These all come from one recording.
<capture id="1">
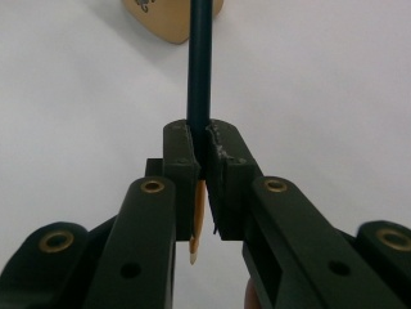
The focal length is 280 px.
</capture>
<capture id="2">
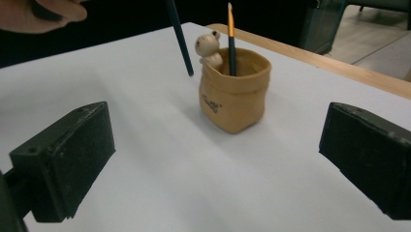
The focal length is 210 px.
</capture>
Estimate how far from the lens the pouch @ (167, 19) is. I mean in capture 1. 19.2 centimeters
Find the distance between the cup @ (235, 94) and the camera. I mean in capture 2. 21.4 centimeters
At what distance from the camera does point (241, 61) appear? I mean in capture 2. 26.0 centimeters
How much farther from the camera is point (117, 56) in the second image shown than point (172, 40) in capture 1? 23.7 centimeters
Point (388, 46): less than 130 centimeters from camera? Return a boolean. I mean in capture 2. False
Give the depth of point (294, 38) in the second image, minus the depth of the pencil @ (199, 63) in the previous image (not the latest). 134.6 centimeters
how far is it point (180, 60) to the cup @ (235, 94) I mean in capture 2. 23.8 centimeters
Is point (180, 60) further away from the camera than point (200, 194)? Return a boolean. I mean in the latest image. True
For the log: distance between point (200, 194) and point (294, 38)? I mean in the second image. 152.3 centimeters
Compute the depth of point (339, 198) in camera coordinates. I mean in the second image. 18.3 centimeters
